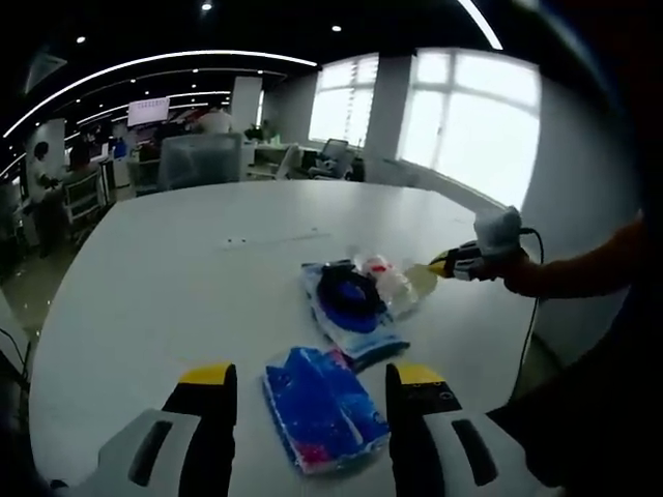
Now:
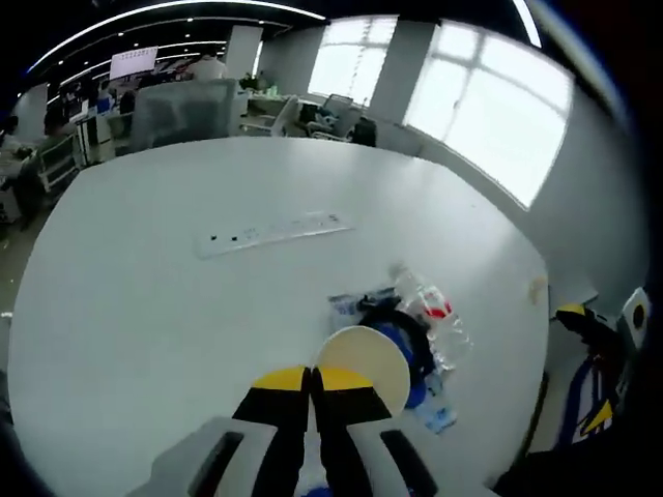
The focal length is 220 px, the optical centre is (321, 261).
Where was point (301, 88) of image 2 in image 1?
[302, 136]
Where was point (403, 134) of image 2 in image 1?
[395, 168]
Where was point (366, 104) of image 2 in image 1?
[361, 145]
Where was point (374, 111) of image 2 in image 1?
[368, 151]
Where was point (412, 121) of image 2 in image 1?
[404, 155]
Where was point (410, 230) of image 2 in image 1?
[377, 233]
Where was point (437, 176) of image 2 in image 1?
[419, 197]
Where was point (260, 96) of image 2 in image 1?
[265, 146]
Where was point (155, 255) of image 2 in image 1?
[189, 250]
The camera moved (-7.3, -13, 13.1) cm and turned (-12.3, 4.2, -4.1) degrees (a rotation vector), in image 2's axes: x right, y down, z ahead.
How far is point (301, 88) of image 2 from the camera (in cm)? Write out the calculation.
In image 1: (302, 136)
Lens distortion: too large to triangulate
Depth: about 316.5 cm
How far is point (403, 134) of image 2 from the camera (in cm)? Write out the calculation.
In image 1: (395, 168)
Lens distortion: too large to triangulate
Depth: about 190.8 cm
